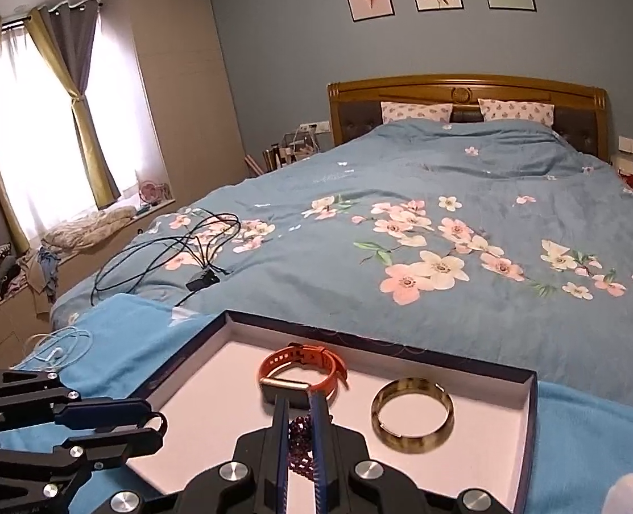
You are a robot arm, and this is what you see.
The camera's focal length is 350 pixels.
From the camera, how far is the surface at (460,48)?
Roughly 1720 mm from the viewpoint.
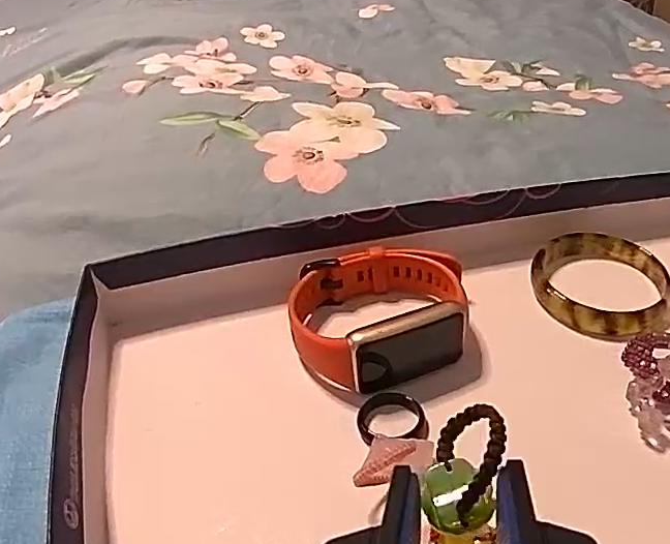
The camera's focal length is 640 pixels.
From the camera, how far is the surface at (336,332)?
Roughly 243 mm from the viewpoint.
